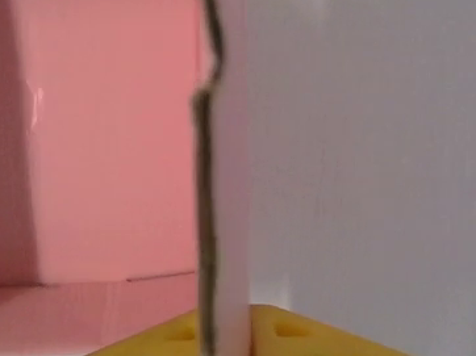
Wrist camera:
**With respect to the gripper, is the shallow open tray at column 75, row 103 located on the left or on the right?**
left

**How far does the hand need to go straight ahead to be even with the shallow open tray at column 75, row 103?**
around 122 millimetres

